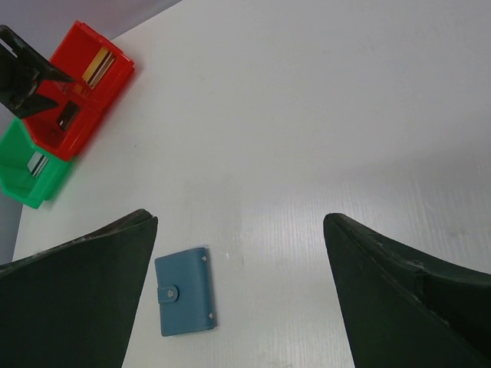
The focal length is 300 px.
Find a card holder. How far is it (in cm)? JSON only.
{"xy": [185, 291], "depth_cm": 39.5}
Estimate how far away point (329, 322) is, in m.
0.320
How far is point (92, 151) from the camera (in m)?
0.612
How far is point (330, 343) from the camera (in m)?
0.314
